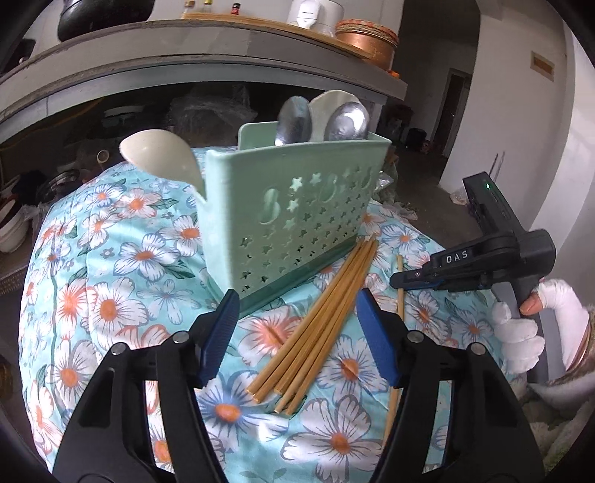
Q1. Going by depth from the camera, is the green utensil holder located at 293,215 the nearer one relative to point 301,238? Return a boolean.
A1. true

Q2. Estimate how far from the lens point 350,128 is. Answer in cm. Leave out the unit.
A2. 18.4

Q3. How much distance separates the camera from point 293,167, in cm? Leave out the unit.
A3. 13.6

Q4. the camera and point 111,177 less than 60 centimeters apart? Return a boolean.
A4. true

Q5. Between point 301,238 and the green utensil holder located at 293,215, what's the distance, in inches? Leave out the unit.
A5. 1.3

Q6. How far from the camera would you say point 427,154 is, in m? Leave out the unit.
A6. 4.020

